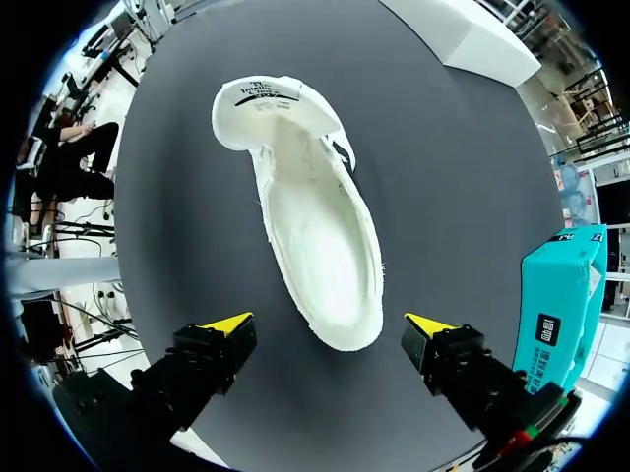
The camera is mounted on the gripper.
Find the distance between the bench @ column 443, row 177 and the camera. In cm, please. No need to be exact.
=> 24 centimeters.
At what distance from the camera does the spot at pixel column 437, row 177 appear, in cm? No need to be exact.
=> I'd estimate 24 centimeters.
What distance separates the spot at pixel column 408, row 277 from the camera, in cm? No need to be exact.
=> Roughly 24 centimeters.
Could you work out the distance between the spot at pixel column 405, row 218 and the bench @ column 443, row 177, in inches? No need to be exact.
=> Estimated: 3 inches.
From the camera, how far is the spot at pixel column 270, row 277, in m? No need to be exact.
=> Somewhere near 0.23 meters.
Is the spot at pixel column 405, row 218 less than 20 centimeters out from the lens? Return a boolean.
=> False
